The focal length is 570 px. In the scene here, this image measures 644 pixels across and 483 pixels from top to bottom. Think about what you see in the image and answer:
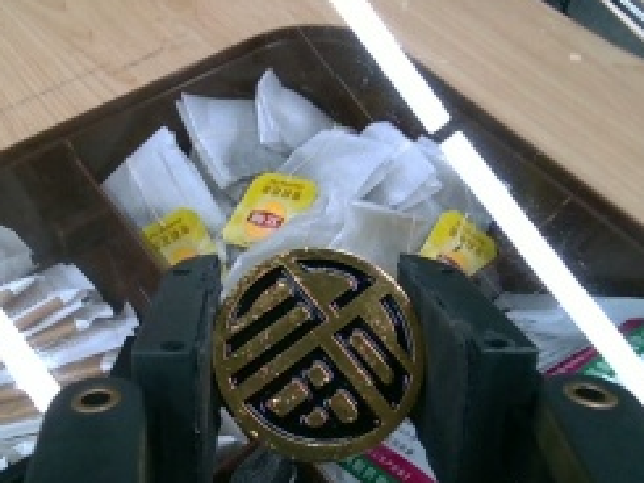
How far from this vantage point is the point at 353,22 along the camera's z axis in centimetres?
35.1

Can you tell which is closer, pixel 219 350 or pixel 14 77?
pixel 219 350

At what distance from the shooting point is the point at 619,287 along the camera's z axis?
7.93 inches

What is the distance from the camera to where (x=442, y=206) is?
0.220 m

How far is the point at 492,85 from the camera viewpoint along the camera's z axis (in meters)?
0.326

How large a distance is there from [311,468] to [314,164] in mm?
108

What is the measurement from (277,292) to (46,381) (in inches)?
4.07

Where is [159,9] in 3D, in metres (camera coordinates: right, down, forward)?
(-0.099, -0.141, 0.341)

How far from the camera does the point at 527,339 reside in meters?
0.076

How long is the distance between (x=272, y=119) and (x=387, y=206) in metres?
0.062

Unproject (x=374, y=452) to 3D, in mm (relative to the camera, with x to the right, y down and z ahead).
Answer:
(15, 62, 168)

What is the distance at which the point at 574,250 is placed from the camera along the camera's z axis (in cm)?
20.7

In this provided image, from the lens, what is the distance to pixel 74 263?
20.4cm

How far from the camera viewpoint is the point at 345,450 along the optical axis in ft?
0.276

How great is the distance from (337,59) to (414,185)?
0.070 m

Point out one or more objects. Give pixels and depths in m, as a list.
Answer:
- round gold-patterned knob [316, 353]: 0.089 m

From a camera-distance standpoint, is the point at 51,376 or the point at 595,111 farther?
the point at 595,111

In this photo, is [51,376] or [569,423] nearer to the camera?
[569,423]
